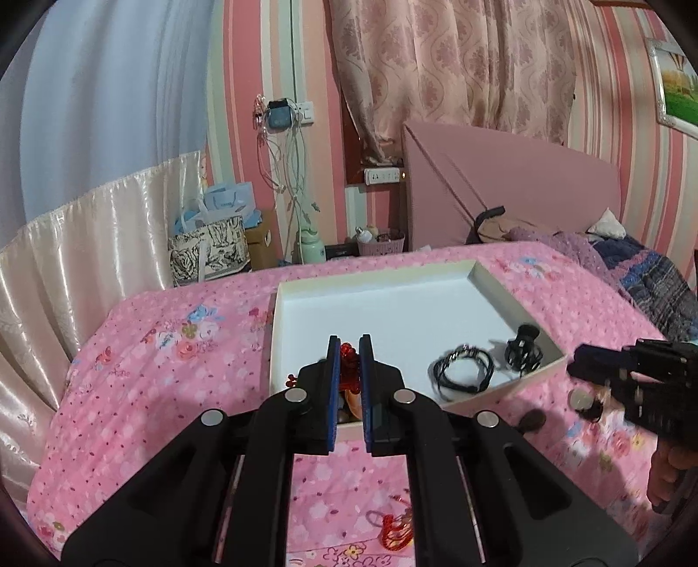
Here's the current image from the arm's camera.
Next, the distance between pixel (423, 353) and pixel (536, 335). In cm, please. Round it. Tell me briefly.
The Euclidean distance from pixel (423, 353) to pixel (536, 335) measures 15 cm.
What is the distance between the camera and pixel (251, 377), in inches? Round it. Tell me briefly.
The distance from the camera to pixel (251, 377) is 11 in.
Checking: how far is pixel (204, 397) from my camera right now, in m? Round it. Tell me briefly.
Pixel (204, 397) has a depth from the camera of 0.25 m.
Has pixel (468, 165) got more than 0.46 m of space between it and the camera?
Yes.
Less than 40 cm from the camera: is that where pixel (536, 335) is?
Yes.
